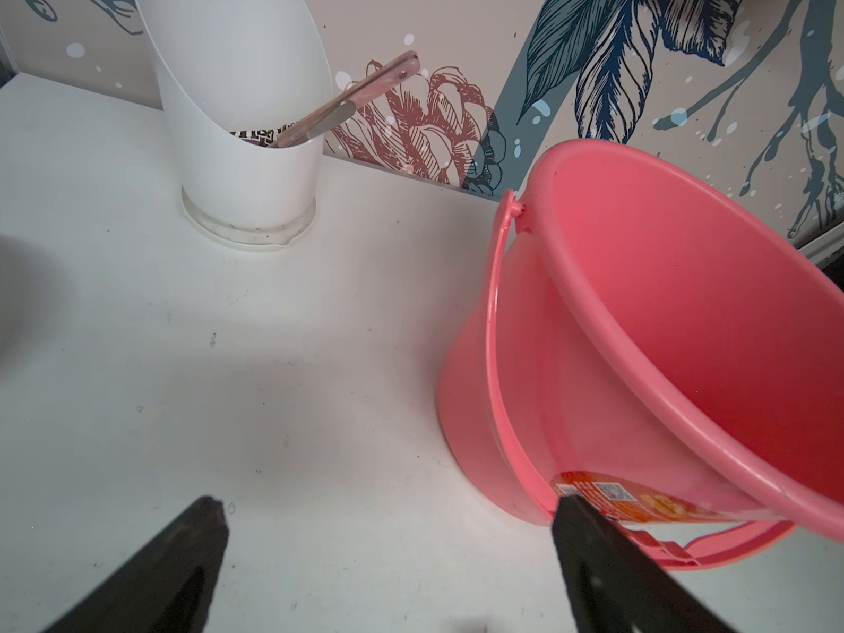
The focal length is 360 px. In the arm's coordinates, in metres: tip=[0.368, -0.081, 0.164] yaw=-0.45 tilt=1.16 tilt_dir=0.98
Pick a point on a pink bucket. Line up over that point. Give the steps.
Pink bucket: at (675, 395)
Where the gripper would land: (312, 564)
Gap right in the picture ≈ 0.087 m
Gap up in the picture ≈ 0.030 m
Picture right, in the arm's axes = (cos(yaw), sin(yaw)) = (cos(-0.45), sin(-0.45)) = (0.900, -0.435)
Picture up, in the arm's axes = (-sin(yaw), cos(yaw)) = (0.435, 0.900)
Move = gap right * picture right + gap up * picture up = 0.087 * (0.900, -0.435) + 0.030 * (0.435, 0.900) = (0.091, -0.011) m
New position = tip + move = (0.368, -0.081) + (0.091, -0.011) = (0.459, -0.092) m
Distance to move = sqrt(0.091^2 + (-0.011)^2) = 0.092 m
Lined up before the move (within 0.02 m)? 0.092 >= 0.02, so no
